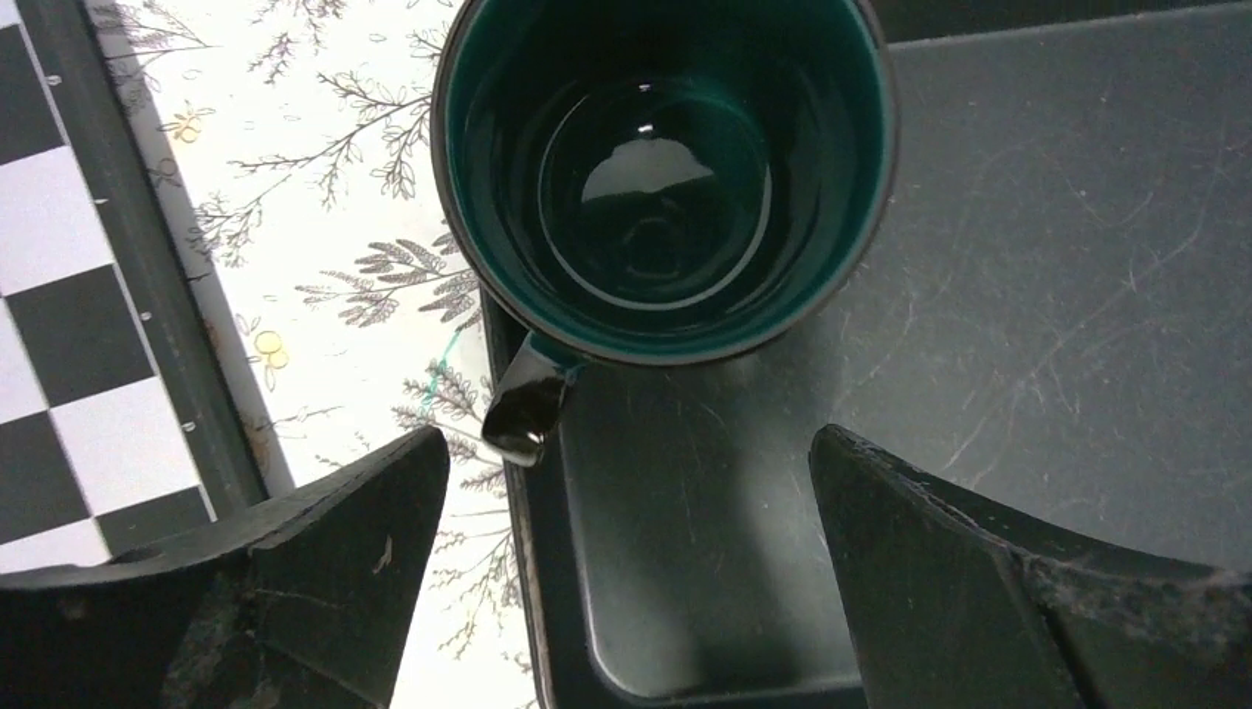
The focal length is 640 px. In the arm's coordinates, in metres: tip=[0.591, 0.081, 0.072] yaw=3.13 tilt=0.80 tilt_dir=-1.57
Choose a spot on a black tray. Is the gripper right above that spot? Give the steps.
Black tray: at (1028, 346)
Going straight down, the gripper lands at: (633, 402)
Error right in the image: about 0.130 m
Error up in the image: about 0.018 m
Image right, in the arm's axes = (cos(yaw), sin(yaw)) = (cos(3.13), sin(3.13)) = (-1.000, 0.012)
Image up, in the arm's axes = (-sin(yaw), cos(yaw)) = (-0.012, -1.000)
Move = error right * image right + error up * image up = 0.130 * (-1.000, 0.012) + 0.018 * (-0.012, -1.000) = (-0.130, -0.016) m
Goal = tip + move = (0.591, 0.081) + (-0.130, -0.016) = (0.461, 0.065) m
Distance to move = sqrt((-0.130)^2 + (-0.016)^2) = 0.131 m
Lined up (within 0.02 m)? 0.131 >= 0.02, so no
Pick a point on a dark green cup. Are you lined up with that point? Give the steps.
Dark green cup: at (663, 132)
Going straight down, the gripper lands at: (633, 402)
Error right in the image: about 0.010 m
Error up in the image: about 0.081 m
Image right, in the arm's axes = (cos(yaw), sin(yaw)) = (cos(3.13), sin(3.13)) = (-1.000, 0.012)
Image up, in the arm's axes = (-sin(yaw), cos(yaw)) = (-0.012, -1.000)
Move = error right * image right + error up * image up = 0.010 * (-1.000, 0.012) + 0.081 * (-0.012, -1.000) = (-0.011, -0.081) m
Goal = tip + move = (0.591, 0.081) + (-0.011, -0.081) = (0.580, 0.000) m
Distance to move = sqrt((-0.011)^2 + (-0.081)^2) = 0.082 m
Lined up (within 0.02 m)? 0.082 >= 0.02, so no
